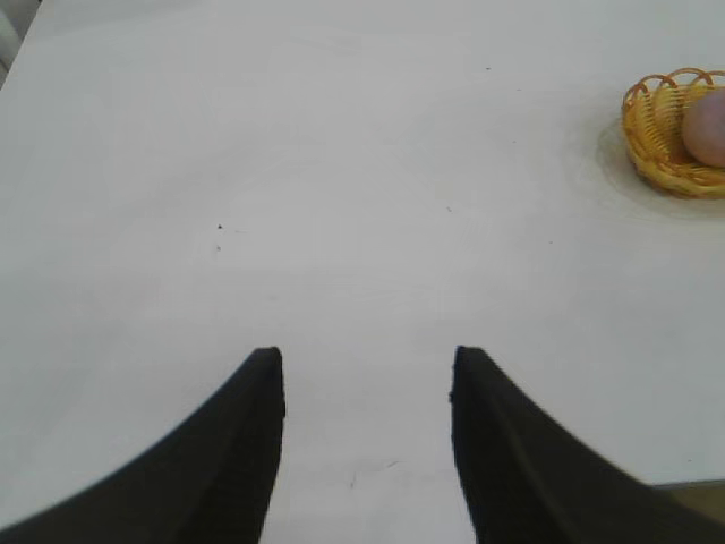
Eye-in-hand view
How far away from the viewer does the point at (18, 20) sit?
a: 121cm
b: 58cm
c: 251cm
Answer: b
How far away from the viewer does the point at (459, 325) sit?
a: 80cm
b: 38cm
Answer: b
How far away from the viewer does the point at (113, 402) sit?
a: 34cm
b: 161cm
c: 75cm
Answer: a
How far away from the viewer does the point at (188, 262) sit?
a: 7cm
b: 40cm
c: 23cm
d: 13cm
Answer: b
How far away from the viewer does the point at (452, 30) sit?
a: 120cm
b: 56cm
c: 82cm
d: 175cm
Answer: b
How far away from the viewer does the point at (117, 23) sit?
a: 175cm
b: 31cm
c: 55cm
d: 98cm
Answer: c
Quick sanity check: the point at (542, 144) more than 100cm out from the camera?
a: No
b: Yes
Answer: a
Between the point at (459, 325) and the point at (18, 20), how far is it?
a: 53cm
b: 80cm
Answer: a
